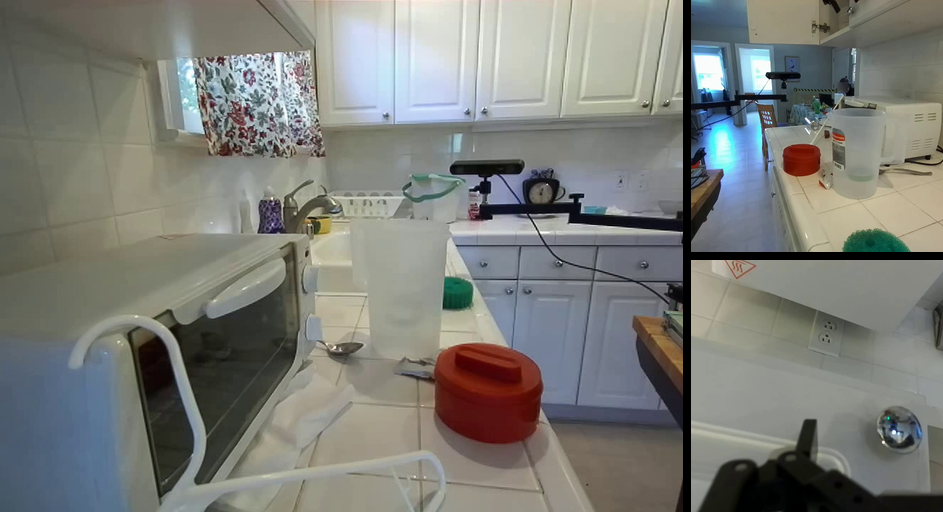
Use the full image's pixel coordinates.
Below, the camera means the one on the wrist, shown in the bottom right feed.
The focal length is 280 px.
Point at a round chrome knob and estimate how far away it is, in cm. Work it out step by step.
Pixel: (899, 430)
Opposite edges: (890, 407), (908, 452)
Size in the image = sqrt((908 - 890)**2 + (452 - 407)**2) = 48 px
Actual size ~ 3.2 cm
Depth = focal length * actual size / size in the image = 280 * 3.2 / 48 = 18.7 cm
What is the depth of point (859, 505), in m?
0.08
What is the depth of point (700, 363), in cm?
18.0
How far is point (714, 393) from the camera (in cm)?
17.3
